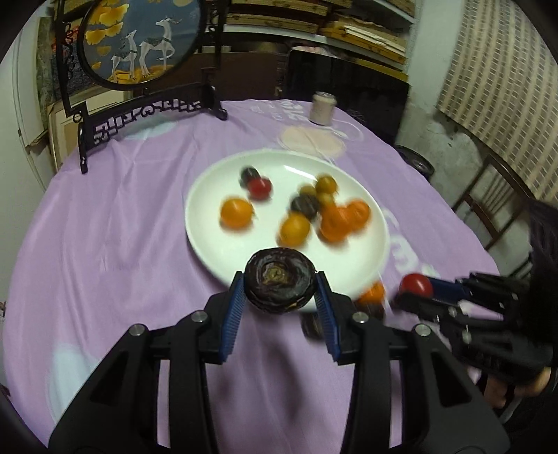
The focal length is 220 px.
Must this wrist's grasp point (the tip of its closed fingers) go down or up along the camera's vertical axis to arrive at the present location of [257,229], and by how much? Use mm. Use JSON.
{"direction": "up", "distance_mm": 25}

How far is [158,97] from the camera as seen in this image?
15.54 inches

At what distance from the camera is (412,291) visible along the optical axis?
0.138m

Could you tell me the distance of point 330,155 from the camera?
431 millimetres

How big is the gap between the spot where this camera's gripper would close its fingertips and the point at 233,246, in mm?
121

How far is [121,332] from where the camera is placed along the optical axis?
0.147 m

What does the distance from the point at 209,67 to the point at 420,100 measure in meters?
1.575

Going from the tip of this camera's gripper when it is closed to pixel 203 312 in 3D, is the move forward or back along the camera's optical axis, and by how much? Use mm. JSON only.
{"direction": "back", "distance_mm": 50}

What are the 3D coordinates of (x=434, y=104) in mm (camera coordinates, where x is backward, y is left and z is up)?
(-1089, -1141, 859)

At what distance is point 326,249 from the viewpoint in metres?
0.258

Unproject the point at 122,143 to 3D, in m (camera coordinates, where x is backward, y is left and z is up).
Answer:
(-0.381, 0.370, 0.184)

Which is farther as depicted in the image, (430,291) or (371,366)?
(430,291)

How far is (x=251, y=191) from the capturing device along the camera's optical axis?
28.3 centimetres

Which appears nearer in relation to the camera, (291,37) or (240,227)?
(240,227)

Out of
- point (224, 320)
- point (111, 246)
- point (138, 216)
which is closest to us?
point (224, 320)

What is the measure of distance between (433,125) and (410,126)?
223mm

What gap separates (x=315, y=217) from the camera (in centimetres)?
27.3

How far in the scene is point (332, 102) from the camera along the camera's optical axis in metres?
0.512

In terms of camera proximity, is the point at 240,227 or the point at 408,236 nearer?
the point at 240,227

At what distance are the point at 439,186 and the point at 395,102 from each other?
706mm

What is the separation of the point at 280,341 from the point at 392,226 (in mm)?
245

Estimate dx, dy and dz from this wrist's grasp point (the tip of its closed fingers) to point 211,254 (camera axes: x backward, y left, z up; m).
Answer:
(-0.081, 0.069, 0.001)

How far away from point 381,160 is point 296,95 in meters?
0.888

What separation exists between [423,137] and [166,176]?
5.660ft

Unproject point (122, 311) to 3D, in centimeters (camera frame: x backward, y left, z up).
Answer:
(-16.3, 16.1, -9.3)

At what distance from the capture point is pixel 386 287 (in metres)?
0.236

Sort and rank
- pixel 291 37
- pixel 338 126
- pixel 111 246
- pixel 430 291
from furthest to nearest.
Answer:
pixel 291 37 > pixel 338 126 > pixel 111 246 > pixel 430 291
